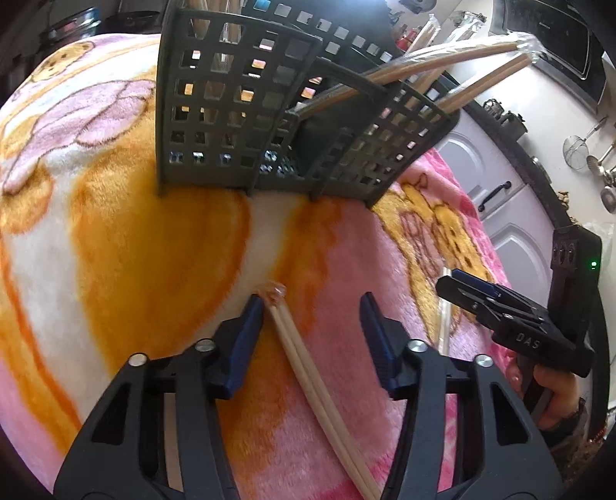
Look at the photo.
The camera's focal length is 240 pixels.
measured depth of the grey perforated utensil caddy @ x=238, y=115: 10 centimetres.
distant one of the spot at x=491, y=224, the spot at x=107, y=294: The spot at x=491, y=224.
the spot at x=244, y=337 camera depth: 9 centimetres.
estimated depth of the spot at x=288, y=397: 10 centimetres.
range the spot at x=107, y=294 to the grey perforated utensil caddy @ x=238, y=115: 11 centimetres.
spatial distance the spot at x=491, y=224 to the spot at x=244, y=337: 66 centimetres.
